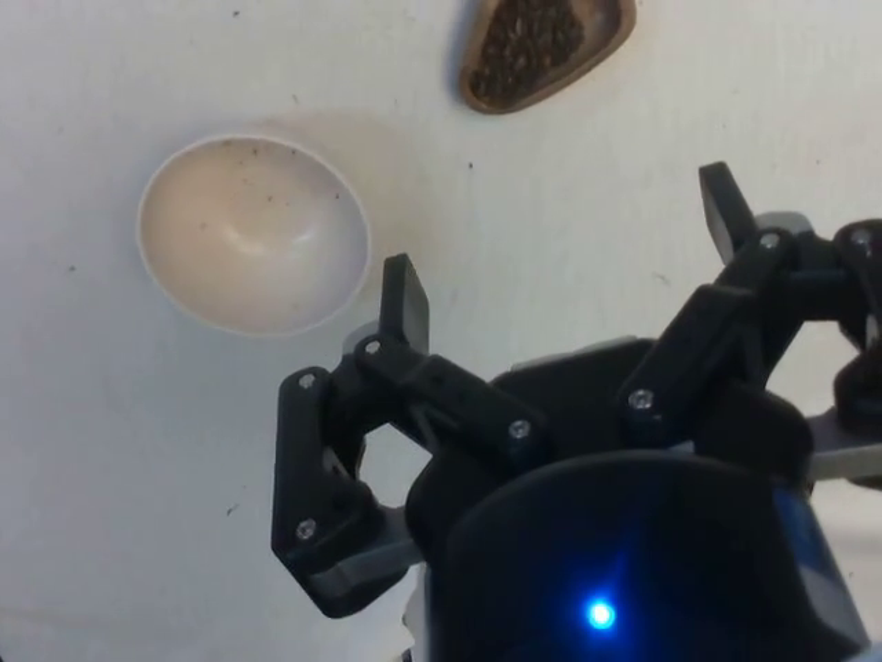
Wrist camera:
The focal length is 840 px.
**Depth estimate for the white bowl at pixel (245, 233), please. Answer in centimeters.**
48.5 centimetres.

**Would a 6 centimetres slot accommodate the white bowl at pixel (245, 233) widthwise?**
No.

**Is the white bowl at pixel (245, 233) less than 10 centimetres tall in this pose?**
Yes.

